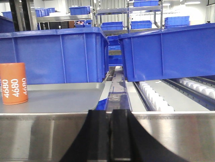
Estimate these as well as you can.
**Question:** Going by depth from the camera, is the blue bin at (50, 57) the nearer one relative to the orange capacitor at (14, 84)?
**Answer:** no

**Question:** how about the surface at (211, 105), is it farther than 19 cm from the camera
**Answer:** yes

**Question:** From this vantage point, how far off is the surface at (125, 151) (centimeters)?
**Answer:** 7.7 cm

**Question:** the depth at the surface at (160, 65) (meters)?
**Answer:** 0.580 m

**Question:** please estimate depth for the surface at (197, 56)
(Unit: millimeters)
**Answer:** 563 mm

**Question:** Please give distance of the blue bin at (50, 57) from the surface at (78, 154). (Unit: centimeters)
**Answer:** 43.4 cm

